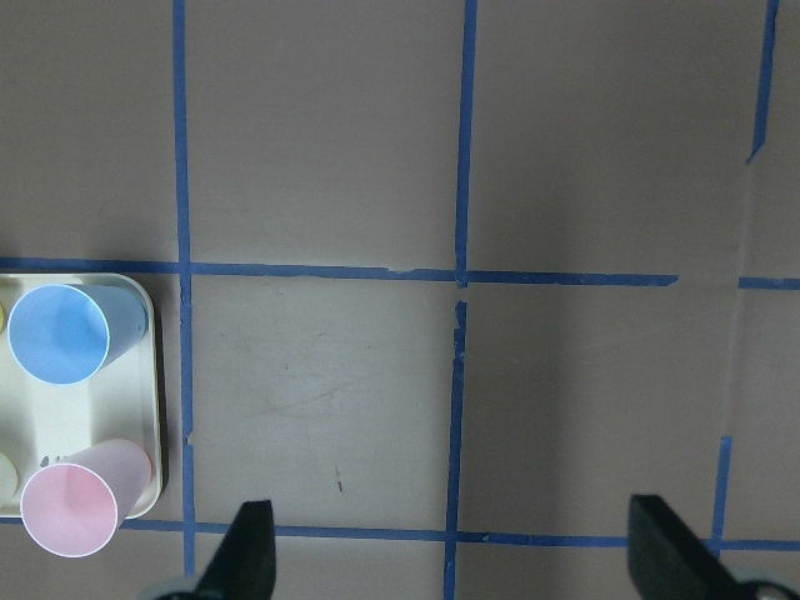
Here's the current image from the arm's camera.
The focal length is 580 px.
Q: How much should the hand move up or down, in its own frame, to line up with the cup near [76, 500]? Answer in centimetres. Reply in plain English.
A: You'd move 14.0 centimeters down.
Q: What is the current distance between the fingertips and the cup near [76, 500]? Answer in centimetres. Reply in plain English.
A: Around 43.4 centimeters, I'd say.
